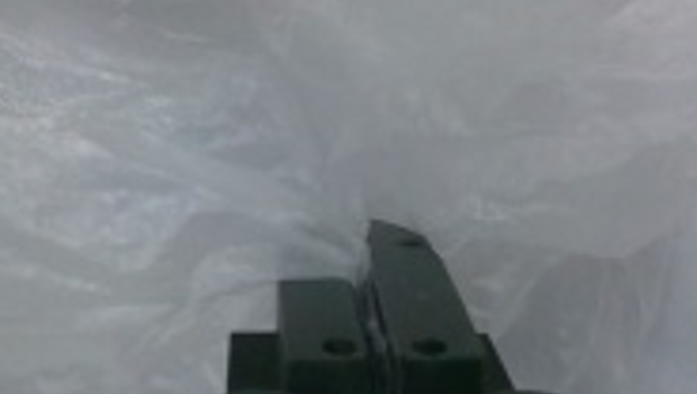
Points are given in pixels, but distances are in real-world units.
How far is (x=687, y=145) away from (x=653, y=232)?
0.020m

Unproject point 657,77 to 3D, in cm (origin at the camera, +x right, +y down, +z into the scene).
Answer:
(5.2, -2.0, 14.5)

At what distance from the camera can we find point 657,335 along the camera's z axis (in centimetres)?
10.9

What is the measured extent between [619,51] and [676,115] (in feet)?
0.062

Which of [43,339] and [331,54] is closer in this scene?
[43,339]

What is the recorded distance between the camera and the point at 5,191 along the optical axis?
0.411 ft

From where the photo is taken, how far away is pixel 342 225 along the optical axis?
0.404ft

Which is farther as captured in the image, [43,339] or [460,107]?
[460,107]

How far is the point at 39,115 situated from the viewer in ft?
0.448

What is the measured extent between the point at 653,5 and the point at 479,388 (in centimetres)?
10.7

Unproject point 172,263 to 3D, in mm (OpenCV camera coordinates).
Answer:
(-26, 10, 119)

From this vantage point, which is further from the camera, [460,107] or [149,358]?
[460,107]

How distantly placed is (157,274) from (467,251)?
4.6 cm

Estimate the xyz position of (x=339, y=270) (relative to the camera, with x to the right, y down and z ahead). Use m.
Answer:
(-0.002, 0.011, 0.118)

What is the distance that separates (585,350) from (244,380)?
0.047 m

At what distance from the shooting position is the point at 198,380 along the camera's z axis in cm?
10.7

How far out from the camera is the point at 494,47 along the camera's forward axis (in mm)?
150

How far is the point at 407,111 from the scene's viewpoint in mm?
137

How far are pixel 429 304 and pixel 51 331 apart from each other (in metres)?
0.057

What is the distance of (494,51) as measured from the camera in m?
0.149

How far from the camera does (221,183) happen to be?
12.8 cm
